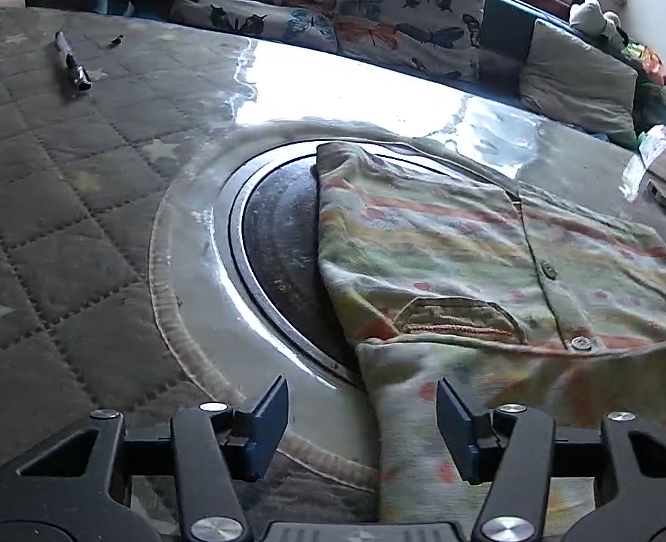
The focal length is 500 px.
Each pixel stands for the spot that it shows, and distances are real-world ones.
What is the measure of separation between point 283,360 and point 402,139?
0.27 metres

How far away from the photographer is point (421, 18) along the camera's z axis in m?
1.71

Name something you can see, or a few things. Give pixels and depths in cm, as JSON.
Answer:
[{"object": "patterned shirt", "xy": [467, 258], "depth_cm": 31.0}]

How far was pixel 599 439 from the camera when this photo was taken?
8.6cm

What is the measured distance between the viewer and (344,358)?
0.747 feet

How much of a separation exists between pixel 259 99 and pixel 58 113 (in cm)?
16.9

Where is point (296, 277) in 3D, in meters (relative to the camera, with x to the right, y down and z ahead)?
(-0.019, 0.004, 0.259)

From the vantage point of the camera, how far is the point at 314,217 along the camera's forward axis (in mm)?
303

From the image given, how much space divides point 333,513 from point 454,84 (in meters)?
1.83

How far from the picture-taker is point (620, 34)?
6.288 feet

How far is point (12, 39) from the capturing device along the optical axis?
386mm

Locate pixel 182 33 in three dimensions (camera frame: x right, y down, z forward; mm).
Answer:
(-169, -258, 486)

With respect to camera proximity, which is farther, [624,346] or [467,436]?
[624,346]

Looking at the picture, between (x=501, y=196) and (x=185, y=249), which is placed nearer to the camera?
(x=185, y=249)

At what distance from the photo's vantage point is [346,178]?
0.32 m

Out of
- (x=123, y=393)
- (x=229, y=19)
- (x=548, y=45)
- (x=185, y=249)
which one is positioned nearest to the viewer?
(x=123, y=393)

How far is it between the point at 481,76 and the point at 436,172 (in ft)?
5.80

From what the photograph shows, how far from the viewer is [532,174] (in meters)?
0.45
